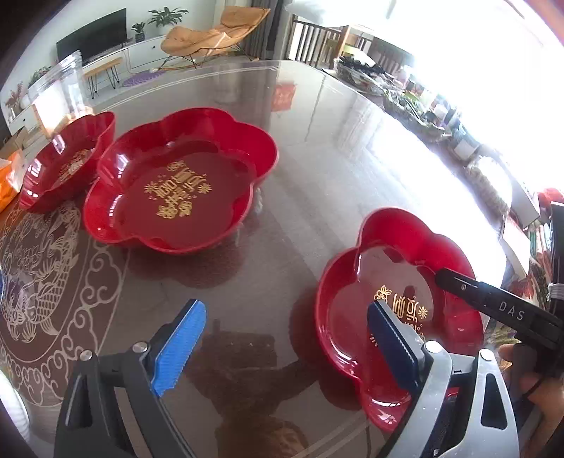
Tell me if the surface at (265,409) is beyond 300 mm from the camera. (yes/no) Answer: no
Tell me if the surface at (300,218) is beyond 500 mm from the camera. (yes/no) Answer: no
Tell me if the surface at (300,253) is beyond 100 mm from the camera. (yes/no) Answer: yes
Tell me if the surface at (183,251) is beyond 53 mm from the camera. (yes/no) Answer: yes
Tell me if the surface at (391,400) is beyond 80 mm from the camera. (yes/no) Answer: yes
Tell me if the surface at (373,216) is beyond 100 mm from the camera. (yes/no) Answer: yes
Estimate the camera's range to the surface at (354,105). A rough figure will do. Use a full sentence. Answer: In camera coordinates, the surface at (354,105) has a depth of 351 mm.
